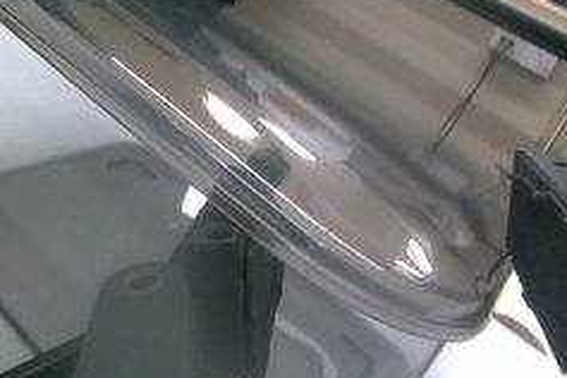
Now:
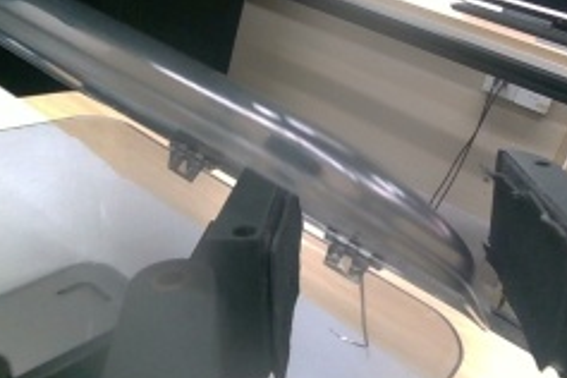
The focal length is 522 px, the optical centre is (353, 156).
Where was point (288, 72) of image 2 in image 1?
[294, 9]
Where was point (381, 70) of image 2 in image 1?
[389, 16]
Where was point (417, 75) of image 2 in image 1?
[425, 25]
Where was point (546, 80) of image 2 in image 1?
[558, 40]
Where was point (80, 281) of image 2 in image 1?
[126, 160]
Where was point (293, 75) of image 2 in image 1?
[298, 11]
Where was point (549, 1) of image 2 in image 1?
out of view
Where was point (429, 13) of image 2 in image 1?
out of view
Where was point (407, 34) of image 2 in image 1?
out of view
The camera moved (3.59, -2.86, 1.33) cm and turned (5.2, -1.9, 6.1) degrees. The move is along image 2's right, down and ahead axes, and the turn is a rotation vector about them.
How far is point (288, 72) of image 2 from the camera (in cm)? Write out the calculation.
Match in image 1: (294, 9)
Lens distortion: small
With the camera's turn undone = (294, 9) rotated by (-5.2, 1.9, -6.1) degrees = (300, 65)
Parallax in x = 300 - 288 = 12 px
Pixels from centre = 300 - 353 = -53 px
Depth = (focal length × move right - pixels from centre × move ahead) / parallax = (522 × 3.59 - (-53) × 1.33) / 12 = (1873.98 - (-70.49)) / 12 = 1944.47 / 12 = 162.0 cm
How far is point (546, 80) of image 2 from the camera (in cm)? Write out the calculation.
Match in image 1: (558, 40)
Lens distortion: small
With the camera's turn undone = (558, 40) rotated by (-5.2, 1.9, -6.1) degrees = (563, 66)
Parallax in x = 563 - 546 = 17 px
Pixels from centre = 563 - 353 = 210 px
Depth = (focal length × move right - pixels from centre × move ahead) / parallax = (522 × 3.59 - 210 × 1.33) / 17 = (1873.98 - 279.3) / 17 = 1594.68 / 17 = 93.8 cm
